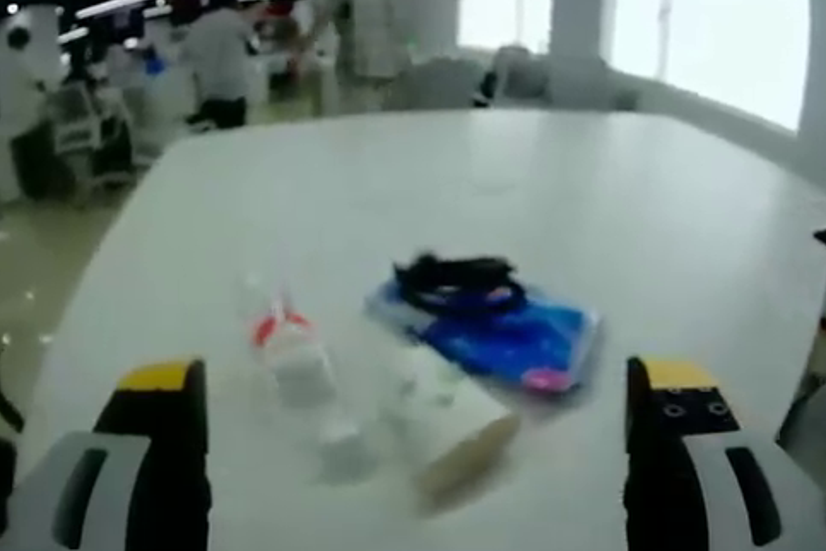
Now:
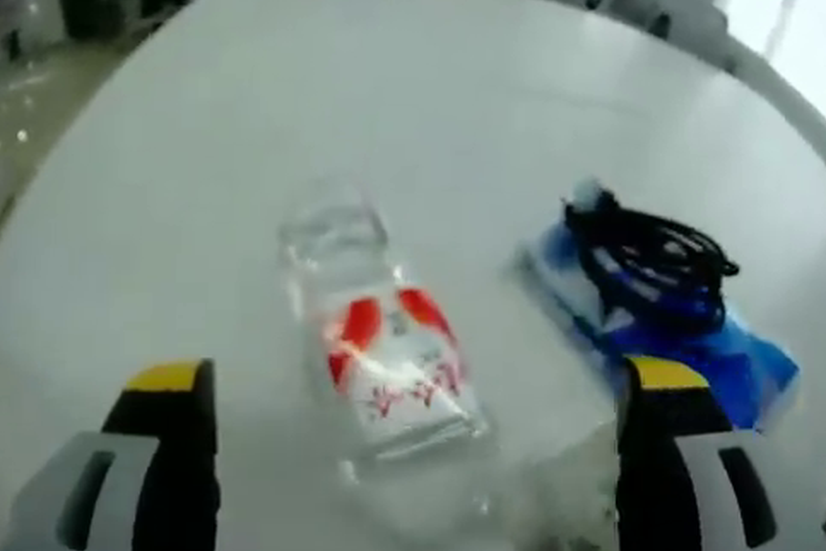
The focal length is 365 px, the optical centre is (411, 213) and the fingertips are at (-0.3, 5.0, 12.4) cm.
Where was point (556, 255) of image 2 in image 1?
[393, 297]
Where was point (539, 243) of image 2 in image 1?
[377, 293]
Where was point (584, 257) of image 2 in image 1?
[408, 295]
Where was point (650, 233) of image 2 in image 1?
[466, 270]
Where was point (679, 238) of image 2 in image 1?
[480, 267]
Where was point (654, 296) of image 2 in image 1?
[445, 301]
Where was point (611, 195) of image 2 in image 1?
[431, 255]
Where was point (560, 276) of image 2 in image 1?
[393, 307]
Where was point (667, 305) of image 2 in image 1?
[456, 304]
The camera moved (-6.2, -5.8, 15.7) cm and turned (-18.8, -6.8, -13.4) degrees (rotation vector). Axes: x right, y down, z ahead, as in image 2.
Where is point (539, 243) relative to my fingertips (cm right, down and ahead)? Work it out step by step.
Same point in image 1: (377, 293)
Lens distortion: small
Without the rotation = (377, 293) rotated by (18.8, 6.8, 13.4) degrees = (417, 168)
Shift in x = 417 - 539 = -122 px
Pixels from centre = 417 - 411 = 6 px
Depth = (focal length · move right - pixels from centre · move ahead) / shift = (365 · (-6.2) - 6 · 15.7) / (-122) = (-2263 - 94.2) / (-122) = -2357.2 / (-122) = 19.3 cm
Right of the camera ≈ 7.1 cm
Down from the camera ≈ 1.7 cm
Offset = (right, down, depth) - fingertips = (7.1, 1.7, 19.3) - (-0.3, 5.0, 12.4) = (7.4, -3.3, 6.9) cm
If I closed now, would that point be between the fingertips? no
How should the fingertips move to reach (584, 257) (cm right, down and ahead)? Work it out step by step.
Same point in image 1: (408, 295)
Lens distortion: too large to triangulate
Estimated depth ≈ 18.0 cm
Right of the camera ≈ 9.3 cm
Down from the camera ≈ 2.4 cm
Offset = (right, down, depth) - fingertips = (9.3, 2.4, 18.0) - (-0.3, 5.0, 12.4) = (9.6, -2.6, 5.6) cm
If I closed now, would that point be between the fingertips? no
